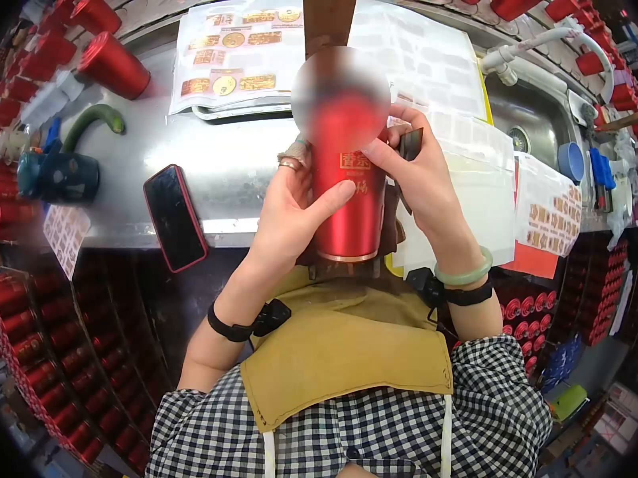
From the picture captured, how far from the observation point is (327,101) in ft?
0.783

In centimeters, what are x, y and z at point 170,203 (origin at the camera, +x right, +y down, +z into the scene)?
(-24.0, -5.5, 34.0)

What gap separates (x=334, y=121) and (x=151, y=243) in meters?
0.359

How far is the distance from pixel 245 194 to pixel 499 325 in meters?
0.423

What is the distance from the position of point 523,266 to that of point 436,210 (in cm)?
38.3

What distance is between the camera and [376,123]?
23.7 centimetres

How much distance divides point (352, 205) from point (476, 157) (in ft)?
0.912

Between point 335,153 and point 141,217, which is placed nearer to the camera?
point 335,153

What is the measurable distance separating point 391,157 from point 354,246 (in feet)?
0.360

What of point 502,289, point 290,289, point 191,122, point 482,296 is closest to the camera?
point 482,296

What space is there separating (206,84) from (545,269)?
79.3cm

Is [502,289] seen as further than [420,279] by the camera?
Yes

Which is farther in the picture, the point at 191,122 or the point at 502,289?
the point at 502,289

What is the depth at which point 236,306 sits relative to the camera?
256mm

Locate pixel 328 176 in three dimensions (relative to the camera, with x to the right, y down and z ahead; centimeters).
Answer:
(0.9, -6.4, 24.7)

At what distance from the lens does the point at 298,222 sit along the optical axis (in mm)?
225

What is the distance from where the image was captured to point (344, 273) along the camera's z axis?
359mm

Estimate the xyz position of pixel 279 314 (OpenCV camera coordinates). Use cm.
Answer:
(-5.3, 10.2, 32.0)

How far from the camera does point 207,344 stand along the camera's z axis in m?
0.282

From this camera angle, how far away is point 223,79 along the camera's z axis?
328mm

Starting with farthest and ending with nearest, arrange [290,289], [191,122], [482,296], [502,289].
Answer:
[502,289]
[290,289]
[191,122]
[482,296]

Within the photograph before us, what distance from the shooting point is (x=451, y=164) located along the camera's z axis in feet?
1.154

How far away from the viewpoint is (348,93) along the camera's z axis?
23.5 cm
